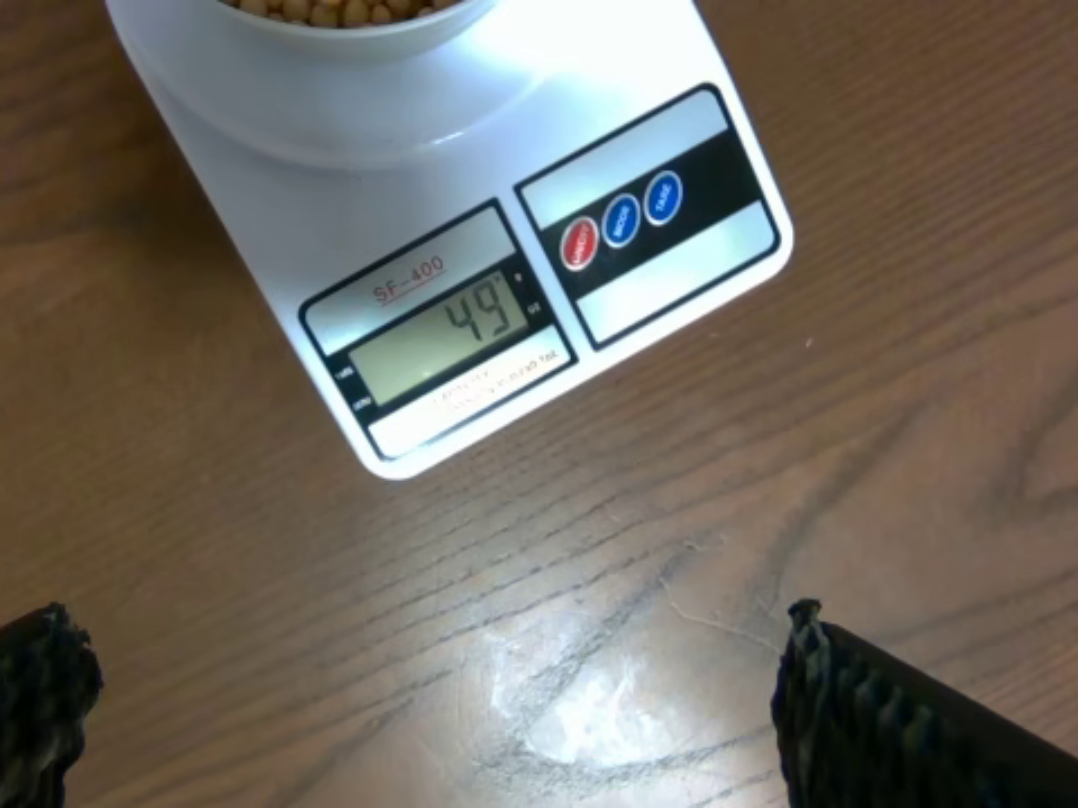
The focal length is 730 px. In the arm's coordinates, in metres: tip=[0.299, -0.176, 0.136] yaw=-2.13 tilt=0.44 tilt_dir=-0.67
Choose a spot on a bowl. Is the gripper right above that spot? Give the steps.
Bowl: pixel (378, 43)
Where the gripper would land: (417, 498)
Gap right in the image ≈ -0.012 m
Gap up in the image ≈ 0.119 m
Image right, in the arm's axes = (cos(yaw), sin(yaw)) = (cos(-2.13), sin(-2.13)) = (-0.531, -0.848)
Image up, in the arm's axes = (-sin(yaw), cos(yaw)) = (0.848, -0.531)
Move = gap right * image right + gap up * image up = -0.012 * (-0.531, -0.848) + 0.119 * (0.848, -0.531) = (0.107, -0.053) m
Goal = tip + move = (0.299, -0.176) + (0.107, -0.053) = (0.406, -0.229) m
Length of the move = sqrt(0.107^2 + (-0.053)^2) = 0.119 m
Lined up (within 0.02 m)? 0.119 >= 0.02, so no
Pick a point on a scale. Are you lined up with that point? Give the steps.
Scale: pixel (497, 203)
Where the gripper would land: (417, 498)
Gap right in the image ≈ 0.022 m
Gap up in the image ≈ 0.091 m
Image right, in the arm's axes = (cos(yaw), sin(yaw)) = (cos(-2.13), sin(-2.13)) = (-0.531, -0.848)
Image up, in the arm's axes = (-sin(yaw), cos(yaw)) = (0.848, -0.531)
Move = gap right * image right + gap up * image up = 0.022 * (-0.531, -0.848) + 0.091 * (0.848, -0.531) = (0.065, -0.067) m
Goal = tip + move = (0.299, -0.176) + (0.065, -0.067) = (0.364, -0.243) m
Length of the move = sqrt(0.065^2 + (-0.067)^2) = 0.093 m
Lined up (within 0.02 m)? 0.093 >= 0.02, so no
